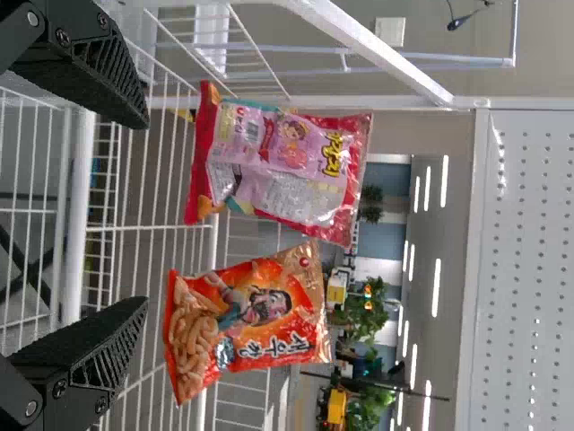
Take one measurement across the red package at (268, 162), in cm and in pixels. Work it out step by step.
Actual span: about 21.1 cm
Opposite edges: (196, 152), (361, 176)
Span in the image = sqrt((361 - 196)^2 + (176 - 152)^2) = 167 px
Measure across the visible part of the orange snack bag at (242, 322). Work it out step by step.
Actual span: about 19.9 cm
Opposite edges: (164, 339), (324, 305)
Span in the image = sqrt((324 - 164)^2 + (339 - 305)^2) = 164 px
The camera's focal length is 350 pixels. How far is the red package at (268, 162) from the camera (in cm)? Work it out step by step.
Depth = focal length * actual span / span in the image = 350 * 21.1 / 167 = 44.2 cm
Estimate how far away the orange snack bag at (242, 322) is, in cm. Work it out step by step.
Depth = focal length * actual span / span in the image = 350 * 19.9 / 164 = 42.5 cm
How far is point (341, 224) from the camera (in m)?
0.46
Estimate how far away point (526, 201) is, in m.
0.42
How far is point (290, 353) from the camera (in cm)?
44.9
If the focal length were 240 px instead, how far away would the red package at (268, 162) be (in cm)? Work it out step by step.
Depth = focal length * actual span / span in the image = 240 * 21.1 / 167 = 30.3 cm
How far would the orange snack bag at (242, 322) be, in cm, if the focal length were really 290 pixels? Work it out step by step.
Depth = focal length * actual span / span in the image = 290 * 19.9 / 164 = 35.2 cm
